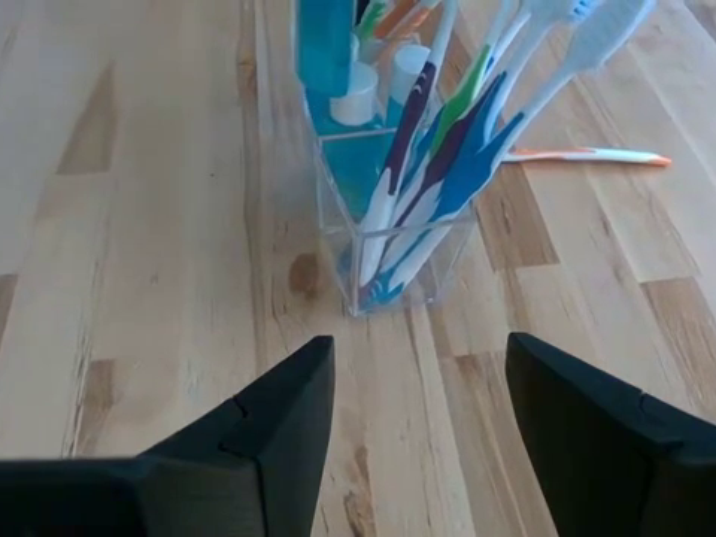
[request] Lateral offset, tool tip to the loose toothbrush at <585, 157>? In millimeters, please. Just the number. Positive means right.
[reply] 130
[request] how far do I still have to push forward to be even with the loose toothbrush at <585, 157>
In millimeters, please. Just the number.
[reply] 246
